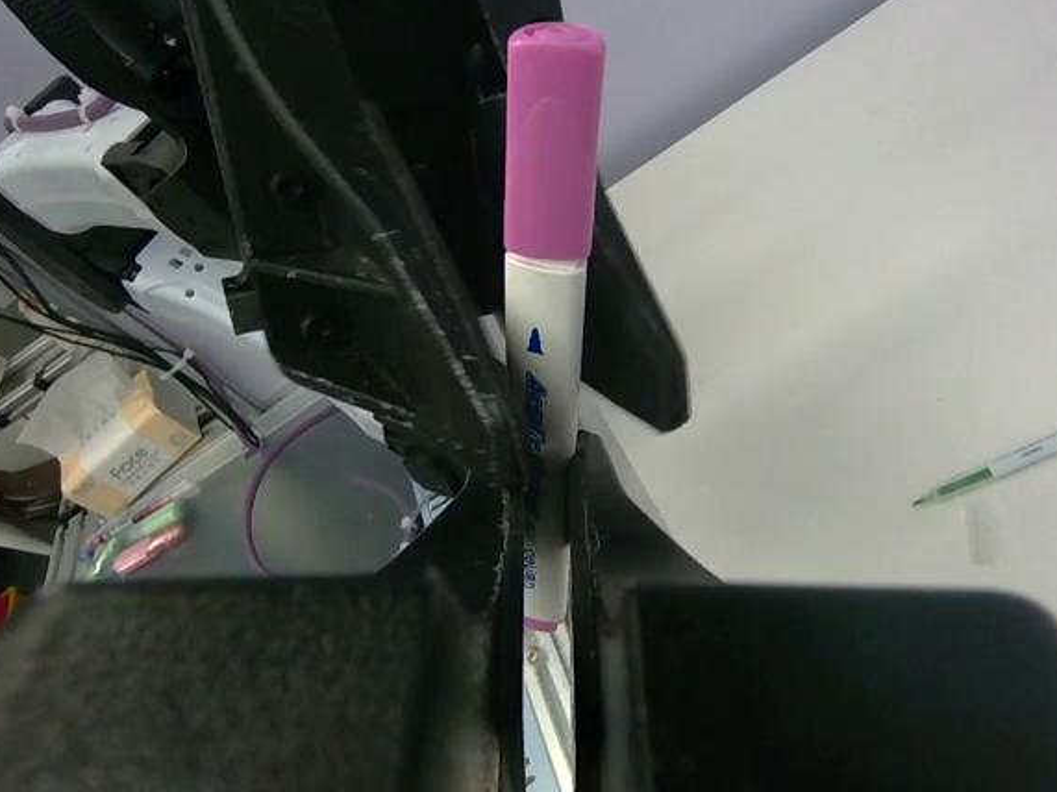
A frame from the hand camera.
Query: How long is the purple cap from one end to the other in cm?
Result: 3.1 centimeters
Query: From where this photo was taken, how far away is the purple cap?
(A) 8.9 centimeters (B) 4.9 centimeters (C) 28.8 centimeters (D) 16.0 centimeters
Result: A
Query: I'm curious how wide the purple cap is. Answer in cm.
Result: 1.2 centimeters
